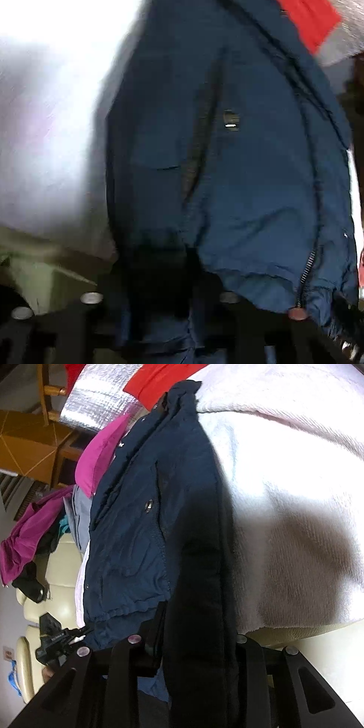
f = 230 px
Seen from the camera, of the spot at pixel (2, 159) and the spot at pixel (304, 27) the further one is the spot at pixel (304, 27).
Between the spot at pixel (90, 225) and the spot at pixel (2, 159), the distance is 0.058m.
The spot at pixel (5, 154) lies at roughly 0.086m from the camera.
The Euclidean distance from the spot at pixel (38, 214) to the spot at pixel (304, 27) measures 1.092m.
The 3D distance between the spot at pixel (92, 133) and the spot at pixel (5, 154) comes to 0.048m.
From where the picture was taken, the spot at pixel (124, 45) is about 0.136m away.
